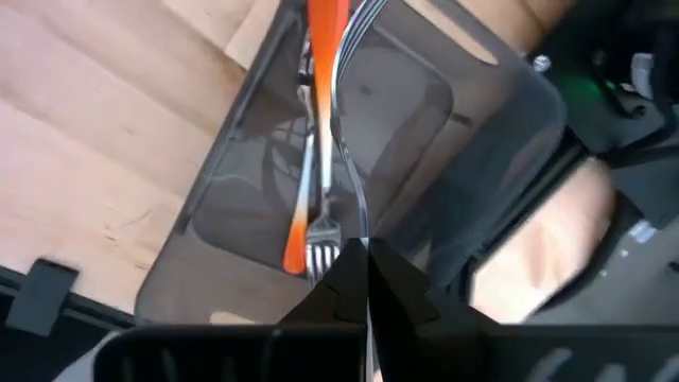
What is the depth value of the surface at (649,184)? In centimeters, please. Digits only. 26.9
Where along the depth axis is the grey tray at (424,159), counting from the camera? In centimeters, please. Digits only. 24.8
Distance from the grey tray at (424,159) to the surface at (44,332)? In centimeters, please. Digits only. 29.5
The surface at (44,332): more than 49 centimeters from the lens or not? no
